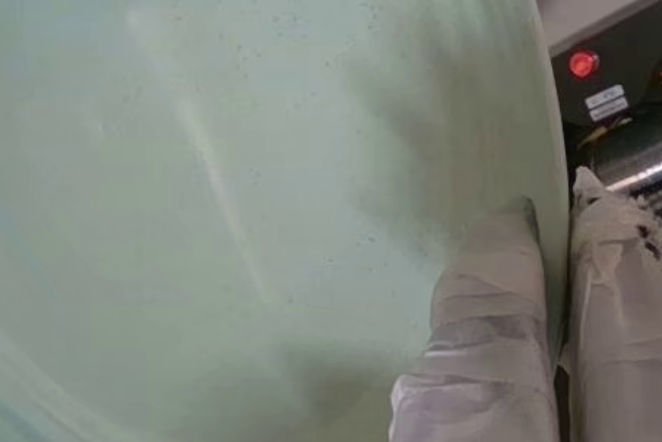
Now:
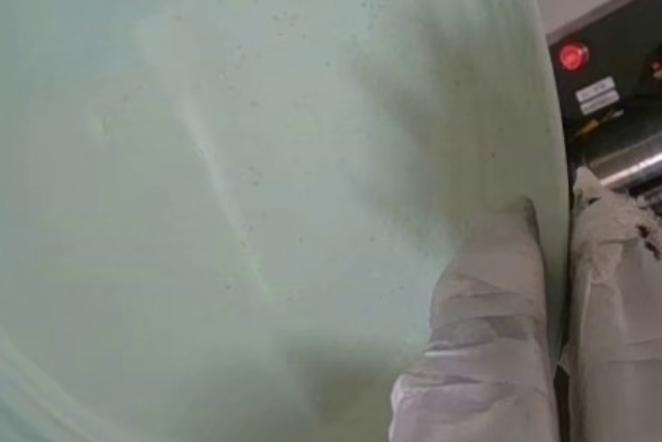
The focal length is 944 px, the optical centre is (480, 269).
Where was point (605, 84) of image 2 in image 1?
[615, 91]
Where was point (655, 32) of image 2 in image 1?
out of view
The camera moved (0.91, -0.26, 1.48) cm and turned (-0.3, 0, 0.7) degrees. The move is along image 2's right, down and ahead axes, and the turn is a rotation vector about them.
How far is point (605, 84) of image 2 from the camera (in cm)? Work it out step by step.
Match in image 1: (615, 91)
Lens distortion: small
Without the rotation = (615, 91) rotated by (0.3, 0, -0.7) degrees = (613, 84)
Disparity in x = 613 - 605 = 8 px, too small to triangulate
Estimated depth ≈ 93.8 cm
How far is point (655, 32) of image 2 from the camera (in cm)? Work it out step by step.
Match in image 1: out of view, so can't triangulate
Estimated depth ≈ 90.1 cm
